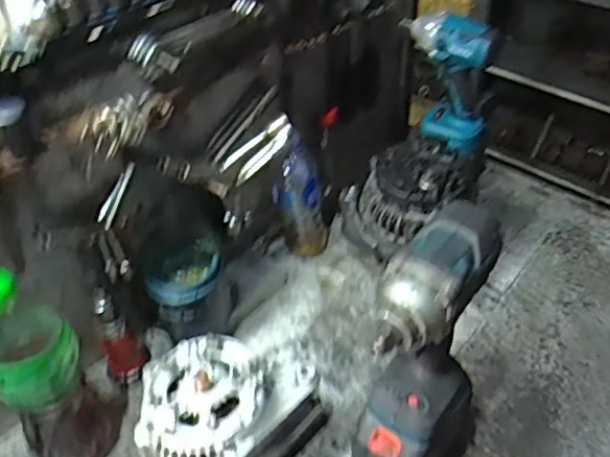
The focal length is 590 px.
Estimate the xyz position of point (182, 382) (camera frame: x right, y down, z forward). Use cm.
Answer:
(-11.6, 14.6, 59.9)

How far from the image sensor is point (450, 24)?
0.824m

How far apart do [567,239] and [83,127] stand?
2.336 ft

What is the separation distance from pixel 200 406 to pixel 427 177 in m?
0.361

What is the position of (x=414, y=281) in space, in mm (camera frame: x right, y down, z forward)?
(78, 37, 420)

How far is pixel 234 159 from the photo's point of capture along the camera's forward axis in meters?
0.704

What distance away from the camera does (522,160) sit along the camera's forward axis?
6.187 ft

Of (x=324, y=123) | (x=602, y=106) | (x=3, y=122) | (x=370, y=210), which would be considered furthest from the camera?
(x=602, y=106)

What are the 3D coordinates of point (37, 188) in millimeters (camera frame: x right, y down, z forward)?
(-253, -41, 584)

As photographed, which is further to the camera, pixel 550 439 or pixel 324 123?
pixel 324 123

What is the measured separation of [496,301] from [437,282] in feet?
1.437

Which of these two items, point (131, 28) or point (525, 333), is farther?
point (525, 333)

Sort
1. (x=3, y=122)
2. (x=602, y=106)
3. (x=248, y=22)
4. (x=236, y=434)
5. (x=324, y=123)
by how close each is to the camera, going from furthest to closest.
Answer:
(x=602, y=106)
(x=324, y=123)
(x=248, y=22)
(x=236, y=434)
(x=3, y=122)

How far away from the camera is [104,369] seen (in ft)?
2.572

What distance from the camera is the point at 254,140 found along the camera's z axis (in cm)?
70.5

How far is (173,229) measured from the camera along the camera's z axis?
770mm

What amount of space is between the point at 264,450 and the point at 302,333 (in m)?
0.197

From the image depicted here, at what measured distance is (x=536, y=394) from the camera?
713 millimetres

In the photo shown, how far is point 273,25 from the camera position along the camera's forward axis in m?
0.700

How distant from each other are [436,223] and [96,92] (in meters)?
0.353

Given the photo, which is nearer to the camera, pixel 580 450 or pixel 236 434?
pixel 236 434

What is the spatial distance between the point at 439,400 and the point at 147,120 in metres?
0.396

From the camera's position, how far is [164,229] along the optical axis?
75.7 cm
